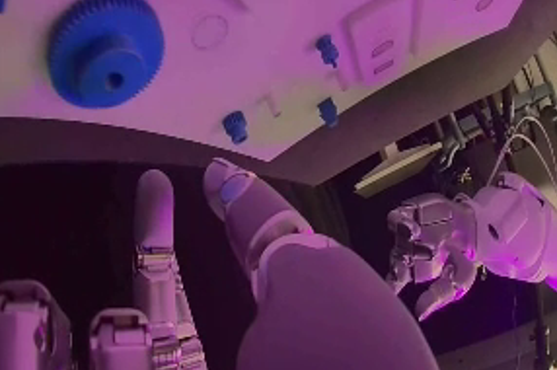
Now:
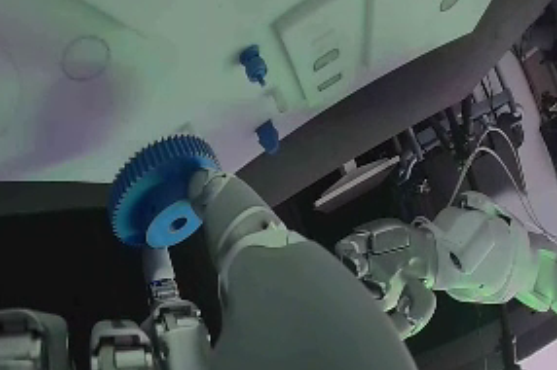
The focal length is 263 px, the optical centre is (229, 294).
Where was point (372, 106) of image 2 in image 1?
[418, 90]
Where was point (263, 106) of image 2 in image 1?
[327, 85]
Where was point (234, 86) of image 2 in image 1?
[309, 66]
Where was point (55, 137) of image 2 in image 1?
[168, 93]
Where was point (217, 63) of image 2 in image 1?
[298, 46]
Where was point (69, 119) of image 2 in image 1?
[183, 79]
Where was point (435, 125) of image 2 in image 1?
[477, 113]
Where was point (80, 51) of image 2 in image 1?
[207, 26]
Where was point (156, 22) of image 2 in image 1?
[264, 12]
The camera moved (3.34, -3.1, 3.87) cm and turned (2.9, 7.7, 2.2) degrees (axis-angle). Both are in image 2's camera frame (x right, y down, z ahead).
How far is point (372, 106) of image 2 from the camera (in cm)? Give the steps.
In image 1: (418, 90)
Lens distortion: too large to triangulate
Depth: about 31.6 cm
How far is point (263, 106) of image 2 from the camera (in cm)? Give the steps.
In image 1: (327, 85)
Lens distortion: too large to triangulate
Depth: about 21.5 cm
